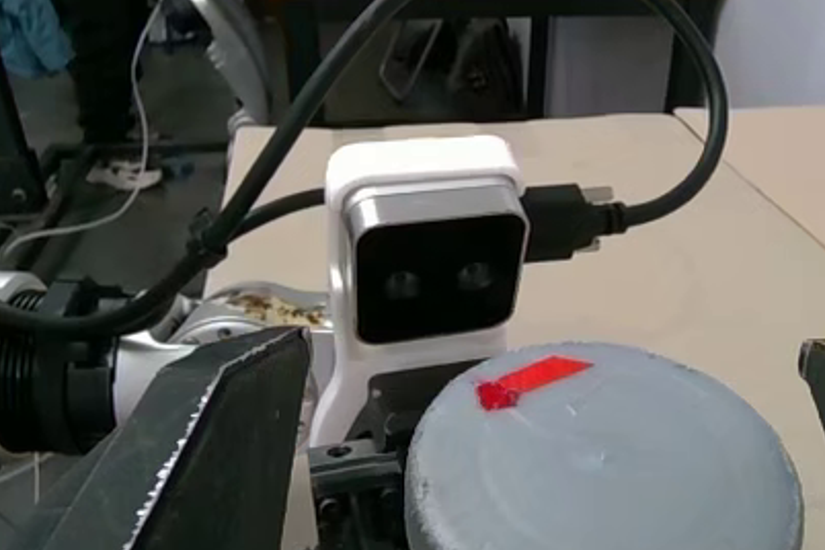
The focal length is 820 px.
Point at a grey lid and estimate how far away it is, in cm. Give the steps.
Pixel: (604, 528)
Edge pixels: (407, 514), (801, 514)
Apparent span = 801 − 407 = 394 px
Real span ≈ 4.4 cm
Depth = focal length × real span ÷ apparent span = 820 × 4.4 ÷ 394 = 9.2 cm
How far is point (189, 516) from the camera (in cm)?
6.5
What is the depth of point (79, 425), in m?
0.261
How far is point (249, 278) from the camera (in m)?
0.460
